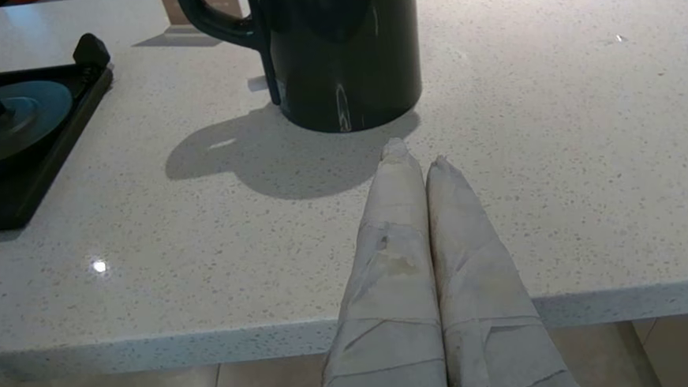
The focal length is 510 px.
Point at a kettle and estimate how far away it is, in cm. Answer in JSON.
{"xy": [338, 20], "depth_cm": 38.2}
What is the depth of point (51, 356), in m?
0.323
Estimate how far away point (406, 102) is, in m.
0.456
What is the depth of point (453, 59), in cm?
51.8
